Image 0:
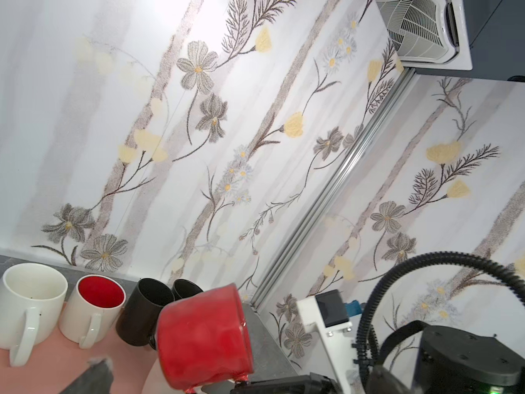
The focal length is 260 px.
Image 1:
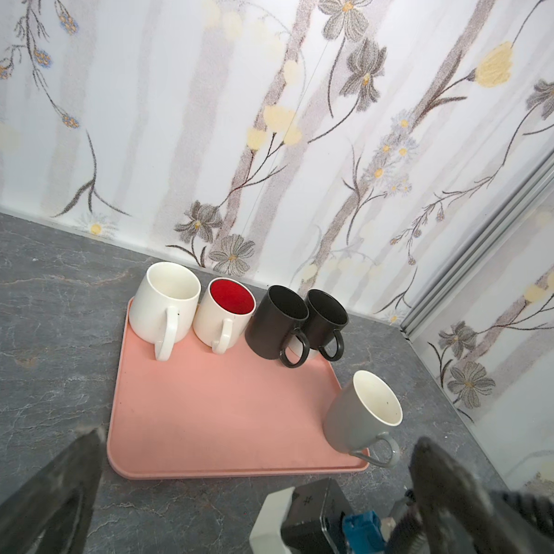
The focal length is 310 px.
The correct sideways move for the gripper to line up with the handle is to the left.
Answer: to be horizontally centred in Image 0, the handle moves right.
